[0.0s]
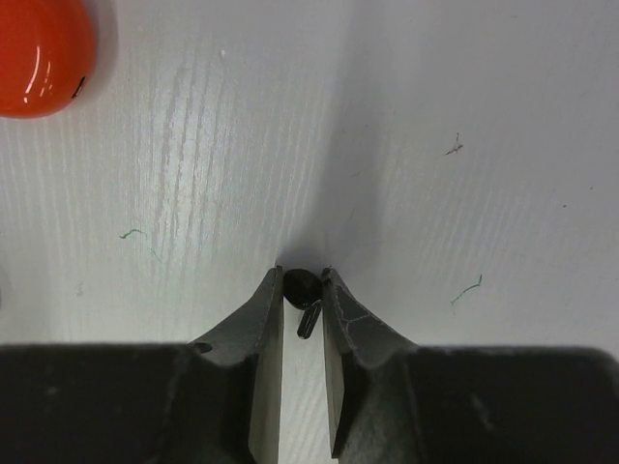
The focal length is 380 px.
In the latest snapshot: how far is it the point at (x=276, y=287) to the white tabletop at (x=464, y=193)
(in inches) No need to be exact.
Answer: 3
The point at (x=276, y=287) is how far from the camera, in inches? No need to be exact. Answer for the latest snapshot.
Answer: 5
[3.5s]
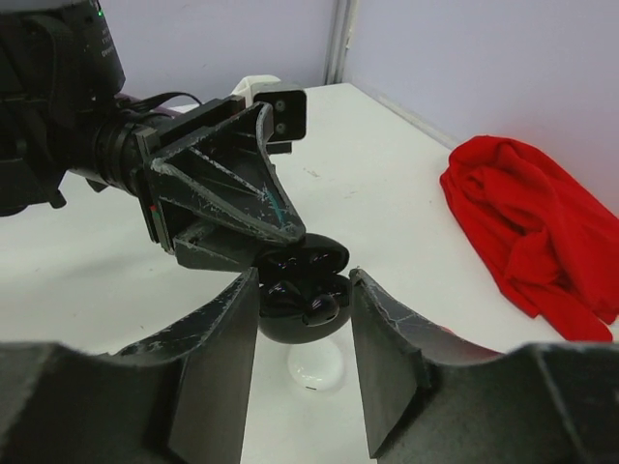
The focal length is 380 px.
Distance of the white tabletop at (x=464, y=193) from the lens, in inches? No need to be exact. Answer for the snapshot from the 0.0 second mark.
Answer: 5
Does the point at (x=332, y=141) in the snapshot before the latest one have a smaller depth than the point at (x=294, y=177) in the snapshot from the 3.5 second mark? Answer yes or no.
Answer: yes
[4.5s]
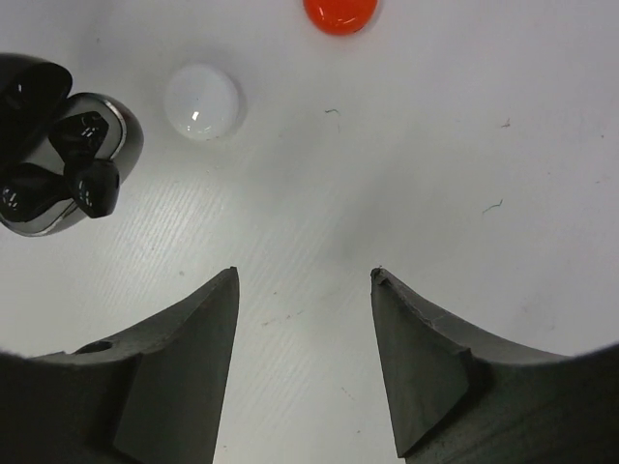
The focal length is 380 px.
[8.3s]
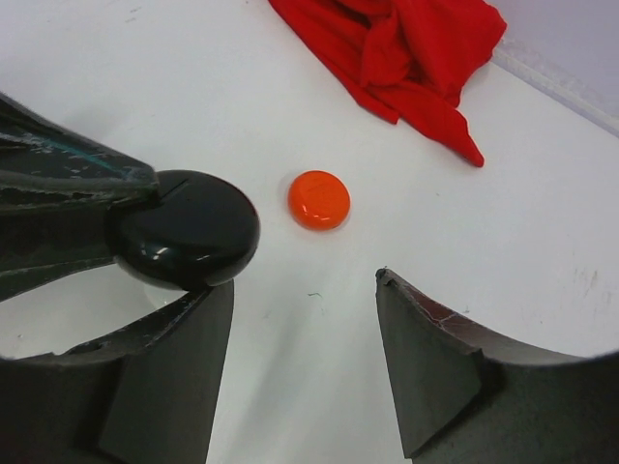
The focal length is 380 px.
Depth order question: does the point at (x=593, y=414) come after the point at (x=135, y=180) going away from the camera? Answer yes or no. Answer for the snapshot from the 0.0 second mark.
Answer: no
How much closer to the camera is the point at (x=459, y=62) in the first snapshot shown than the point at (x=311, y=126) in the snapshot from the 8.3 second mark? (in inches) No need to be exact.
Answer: 9
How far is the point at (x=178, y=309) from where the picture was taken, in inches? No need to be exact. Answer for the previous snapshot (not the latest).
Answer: 4
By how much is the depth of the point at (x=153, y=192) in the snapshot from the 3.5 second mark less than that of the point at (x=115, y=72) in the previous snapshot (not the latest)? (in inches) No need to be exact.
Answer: 3
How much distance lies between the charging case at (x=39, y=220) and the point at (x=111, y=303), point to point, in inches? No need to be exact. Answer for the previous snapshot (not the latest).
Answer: 8
